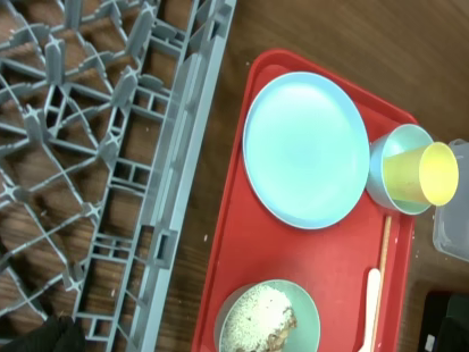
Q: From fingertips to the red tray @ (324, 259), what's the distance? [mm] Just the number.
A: 387
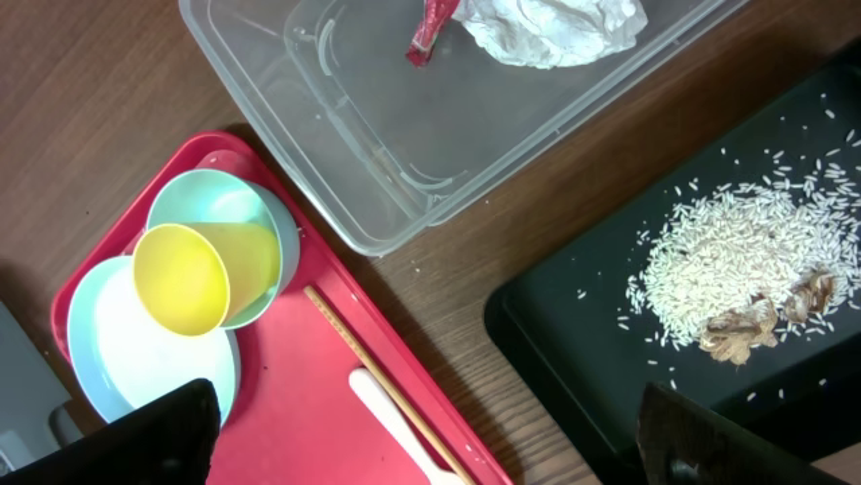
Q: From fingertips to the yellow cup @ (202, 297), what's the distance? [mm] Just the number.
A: 256
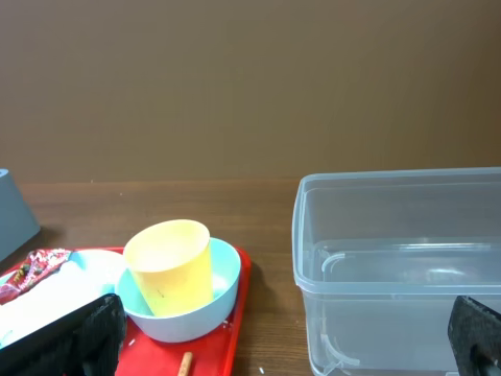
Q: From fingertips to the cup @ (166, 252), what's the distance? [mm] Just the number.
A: 245
